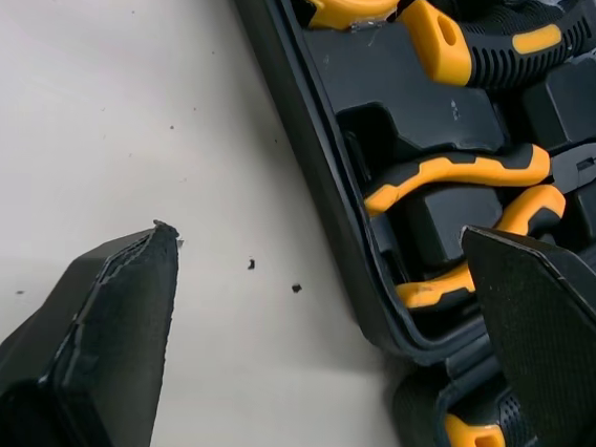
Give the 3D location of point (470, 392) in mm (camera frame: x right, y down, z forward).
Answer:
(63, 62, 148)

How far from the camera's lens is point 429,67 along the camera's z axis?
0.522 feet

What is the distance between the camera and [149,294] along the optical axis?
0.261ft

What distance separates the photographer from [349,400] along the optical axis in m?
0.16

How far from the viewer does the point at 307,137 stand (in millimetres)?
141

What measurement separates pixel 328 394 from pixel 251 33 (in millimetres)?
140

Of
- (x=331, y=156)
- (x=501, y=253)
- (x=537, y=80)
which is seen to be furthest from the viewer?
(x=537, y=80)

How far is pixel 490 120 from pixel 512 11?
59mm

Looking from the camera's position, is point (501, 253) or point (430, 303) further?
point (430, 303)

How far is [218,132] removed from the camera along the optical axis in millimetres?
156

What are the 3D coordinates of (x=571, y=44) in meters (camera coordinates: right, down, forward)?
(0.128, -0.084, 0.190)

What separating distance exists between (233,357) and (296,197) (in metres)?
0.06

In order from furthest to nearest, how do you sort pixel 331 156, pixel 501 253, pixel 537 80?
pixel 537 80
pixel 331 156
pixel 501 253

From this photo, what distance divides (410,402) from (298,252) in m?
0.07

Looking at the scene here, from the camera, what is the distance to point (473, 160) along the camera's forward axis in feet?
0.51

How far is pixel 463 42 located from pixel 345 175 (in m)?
0.08

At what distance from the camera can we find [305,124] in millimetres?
140

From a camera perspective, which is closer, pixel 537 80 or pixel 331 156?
pixel 331 156

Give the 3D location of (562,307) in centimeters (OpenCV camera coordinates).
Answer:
(4.2, 1.4, 6.5)

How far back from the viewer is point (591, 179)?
0.606 feet

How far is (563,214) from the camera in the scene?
0.598 feet

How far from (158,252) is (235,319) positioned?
0.218 feet

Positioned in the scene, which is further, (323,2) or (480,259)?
(323,2)
